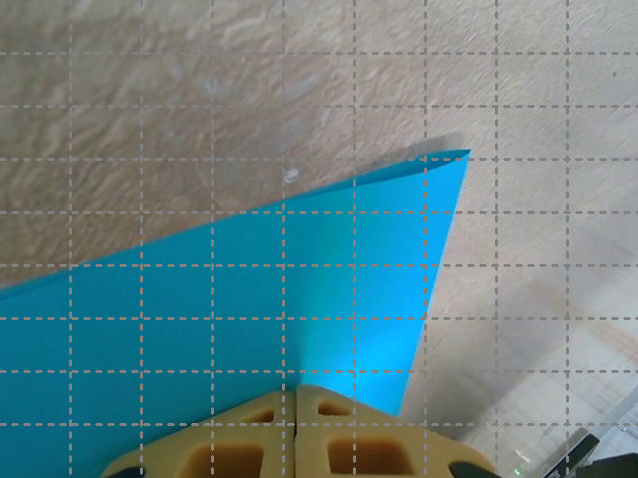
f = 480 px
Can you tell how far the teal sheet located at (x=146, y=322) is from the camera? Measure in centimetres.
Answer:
Approximately 6.0 cm.
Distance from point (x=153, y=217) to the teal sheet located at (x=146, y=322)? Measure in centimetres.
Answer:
Estimated: 1.5 cm.
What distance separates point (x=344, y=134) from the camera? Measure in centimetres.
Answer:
About 6.7 cm.
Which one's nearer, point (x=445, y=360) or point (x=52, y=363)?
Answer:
Point (x=52, y=363) is nearer the lens.
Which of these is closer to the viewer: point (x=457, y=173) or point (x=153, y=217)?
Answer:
Closer: point (x=153, y=217)
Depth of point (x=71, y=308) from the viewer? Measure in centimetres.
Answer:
Maybe 5.2 cm.
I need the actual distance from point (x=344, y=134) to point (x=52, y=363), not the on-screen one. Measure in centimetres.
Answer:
I'd say 4.7 cm.
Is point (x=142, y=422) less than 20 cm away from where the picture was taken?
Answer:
yep
